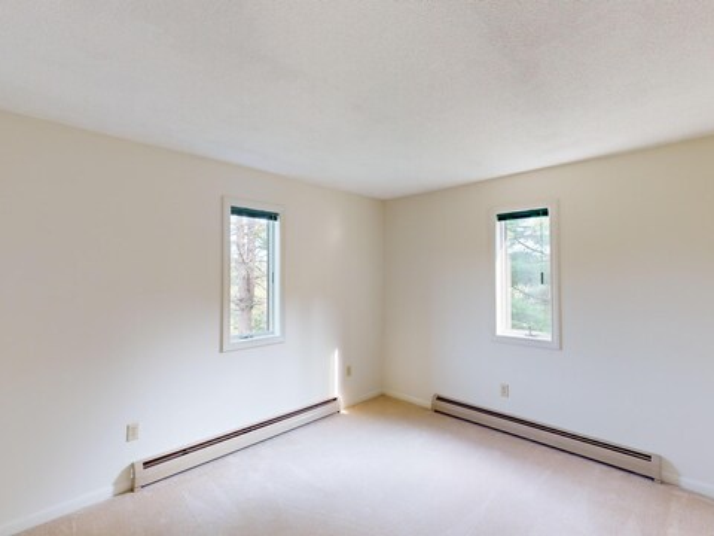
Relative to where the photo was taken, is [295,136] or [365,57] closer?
[365,57]

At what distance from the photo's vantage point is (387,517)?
7.23 feet

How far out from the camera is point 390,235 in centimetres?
443

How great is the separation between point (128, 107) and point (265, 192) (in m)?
1.35

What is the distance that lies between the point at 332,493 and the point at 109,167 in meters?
2.59

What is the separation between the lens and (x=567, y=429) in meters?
3.00

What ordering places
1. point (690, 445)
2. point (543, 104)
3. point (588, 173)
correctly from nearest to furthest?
point (543, 104) < point (690, 445) < point (588, 173)

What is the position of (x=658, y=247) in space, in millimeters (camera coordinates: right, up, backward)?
(2139, 142, -2569)

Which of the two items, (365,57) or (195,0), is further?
(365,57)

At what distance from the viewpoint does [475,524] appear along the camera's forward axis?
83.3 inches

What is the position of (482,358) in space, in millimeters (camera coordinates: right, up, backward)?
(1219, -868, -3552)

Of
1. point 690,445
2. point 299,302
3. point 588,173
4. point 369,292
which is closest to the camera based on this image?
point 690,445

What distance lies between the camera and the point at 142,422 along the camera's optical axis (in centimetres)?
260

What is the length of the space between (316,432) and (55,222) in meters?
2.52

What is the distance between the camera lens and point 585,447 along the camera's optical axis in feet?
9.29

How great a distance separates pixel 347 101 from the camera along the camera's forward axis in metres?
1.99

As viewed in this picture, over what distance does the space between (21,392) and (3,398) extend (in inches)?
2.9

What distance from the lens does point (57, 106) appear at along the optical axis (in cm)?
209

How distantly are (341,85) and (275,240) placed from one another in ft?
6.29

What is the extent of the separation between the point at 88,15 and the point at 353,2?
3.10 ft

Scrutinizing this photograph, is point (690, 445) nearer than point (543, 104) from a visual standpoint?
No

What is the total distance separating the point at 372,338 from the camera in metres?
4.37

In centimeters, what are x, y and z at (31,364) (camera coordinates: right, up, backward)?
(-186, -55, -220)
